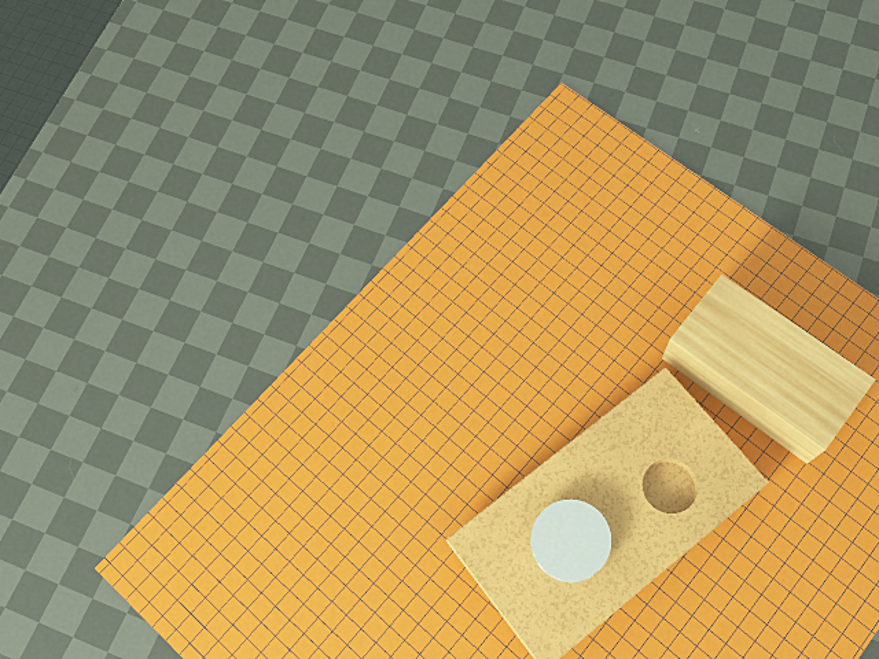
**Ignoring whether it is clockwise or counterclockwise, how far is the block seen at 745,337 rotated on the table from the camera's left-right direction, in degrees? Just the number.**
41

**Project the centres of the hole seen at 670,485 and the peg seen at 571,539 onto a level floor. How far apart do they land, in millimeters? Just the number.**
46

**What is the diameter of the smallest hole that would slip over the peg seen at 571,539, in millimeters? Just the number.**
31

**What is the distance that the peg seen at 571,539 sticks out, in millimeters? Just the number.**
7

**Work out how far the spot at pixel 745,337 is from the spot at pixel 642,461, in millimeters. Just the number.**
67

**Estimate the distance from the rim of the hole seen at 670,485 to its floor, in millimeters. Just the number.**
6

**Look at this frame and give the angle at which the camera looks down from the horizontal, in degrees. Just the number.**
69

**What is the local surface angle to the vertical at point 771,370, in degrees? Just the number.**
90

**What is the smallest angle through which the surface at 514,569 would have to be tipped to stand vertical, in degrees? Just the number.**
90

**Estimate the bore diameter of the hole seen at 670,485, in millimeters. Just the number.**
22

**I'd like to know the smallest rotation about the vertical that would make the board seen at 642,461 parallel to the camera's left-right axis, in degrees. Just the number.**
37

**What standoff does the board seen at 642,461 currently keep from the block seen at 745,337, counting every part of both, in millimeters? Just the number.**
7

